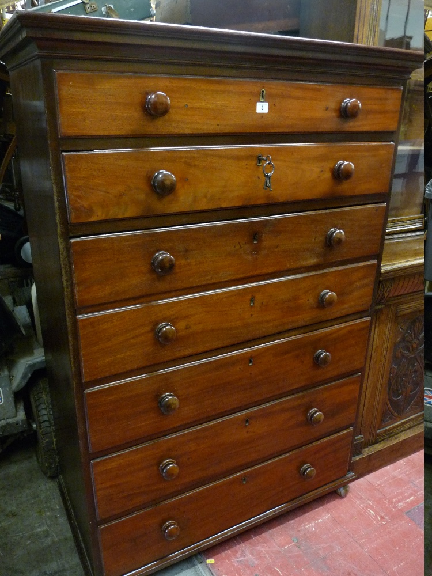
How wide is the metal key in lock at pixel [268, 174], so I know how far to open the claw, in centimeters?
2.7 centimeters
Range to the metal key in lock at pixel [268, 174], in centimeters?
191.1 centimeters
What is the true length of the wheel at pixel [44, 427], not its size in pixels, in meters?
0.353 meters
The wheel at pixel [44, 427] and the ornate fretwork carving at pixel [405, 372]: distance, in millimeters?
1314 millimeters
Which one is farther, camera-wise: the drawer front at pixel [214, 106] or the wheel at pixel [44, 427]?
the wheel
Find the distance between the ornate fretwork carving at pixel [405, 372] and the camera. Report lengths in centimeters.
252.5 centimeters
